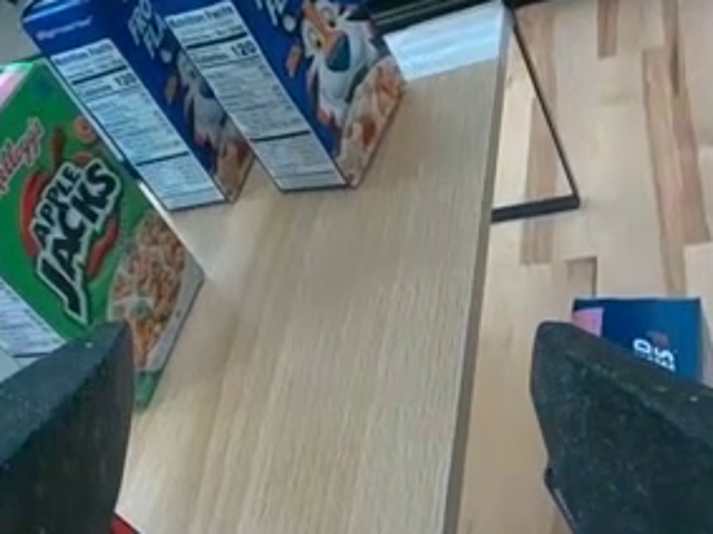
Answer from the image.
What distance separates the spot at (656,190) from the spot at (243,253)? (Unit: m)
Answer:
0.254 metres
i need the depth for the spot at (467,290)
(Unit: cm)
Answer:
28.9 centimetres
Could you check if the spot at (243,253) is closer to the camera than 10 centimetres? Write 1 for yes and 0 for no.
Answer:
0
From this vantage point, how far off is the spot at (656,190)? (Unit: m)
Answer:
0.481 metres
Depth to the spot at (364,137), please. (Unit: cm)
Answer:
35.4 centimetres
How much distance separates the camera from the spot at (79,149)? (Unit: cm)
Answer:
29.3 centimetres
